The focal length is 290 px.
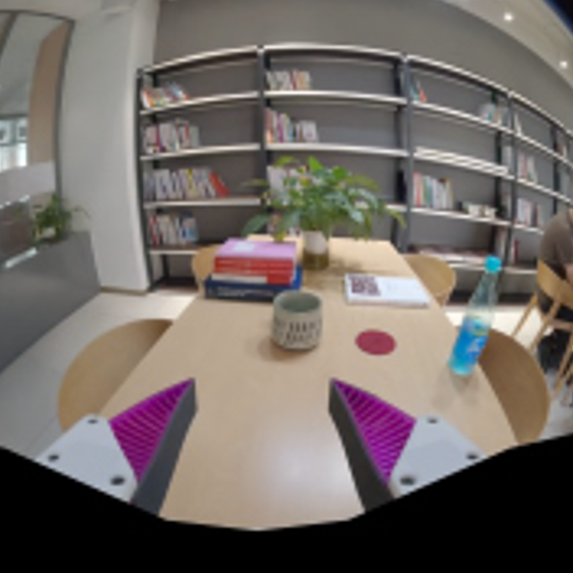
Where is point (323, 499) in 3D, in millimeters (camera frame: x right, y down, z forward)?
(53, 257, 266)

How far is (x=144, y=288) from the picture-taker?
242.0cm

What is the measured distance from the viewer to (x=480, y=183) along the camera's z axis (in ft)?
6.619

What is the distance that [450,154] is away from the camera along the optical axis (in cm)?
171.9

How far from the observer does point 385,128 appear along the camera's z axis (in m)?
1.976

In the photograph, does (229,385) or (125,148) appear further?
(125,148)

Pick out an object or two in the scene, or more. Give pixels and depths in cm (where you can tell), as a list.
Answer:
- small ribbed cup (297, 320): 51.4 cm
- blue water bottle (476, 323)
- light wooden table (258, 431): 36.9 cm
- red coaster (379, 340): 57.9 cm

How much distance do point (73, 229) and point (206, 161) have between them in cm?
154.1

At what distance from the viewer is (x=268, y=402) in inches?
16.69

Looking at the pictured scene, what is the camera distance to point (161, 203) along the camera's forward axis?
2.163 meters

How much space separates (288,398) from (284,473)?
140mm

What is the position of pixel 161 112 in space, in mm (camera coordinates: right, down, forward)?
(-1065, -1525, 1967)

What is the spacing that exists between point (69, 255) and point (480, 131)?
386.5 centimetres

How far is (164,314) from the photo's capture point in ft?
7.107

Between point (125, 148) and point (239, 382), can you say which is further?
point (125, 148)

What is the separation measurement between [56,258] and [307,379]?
7.728ft

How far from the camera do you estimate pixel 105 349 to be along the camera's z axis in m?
0.576

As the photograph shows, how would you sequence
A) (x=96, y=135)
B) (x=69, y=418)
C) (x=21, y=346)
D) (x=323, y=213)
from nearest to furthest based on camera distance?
(x=69, y=418), (x=323, y=213), (x=21, y=346), (x=96, y=135)
